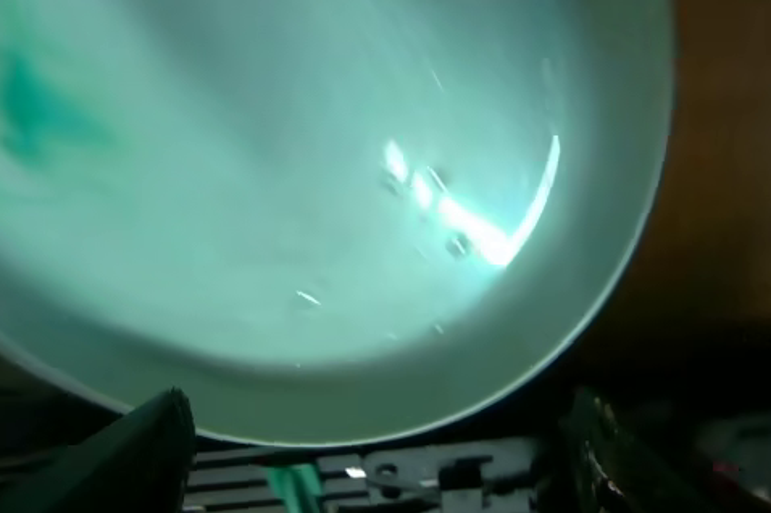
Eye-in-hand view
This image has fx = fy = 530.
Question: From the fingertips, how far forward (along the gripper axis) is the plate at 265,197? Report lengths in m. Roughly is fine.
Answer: The plate at 265,197 is 0.06 m ahead.

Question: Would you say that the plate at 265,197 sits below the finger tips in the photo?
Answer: No.

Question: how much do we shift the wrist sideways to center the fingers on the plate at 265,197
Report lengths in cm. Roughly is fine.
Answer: Probably 3 cm to the left.

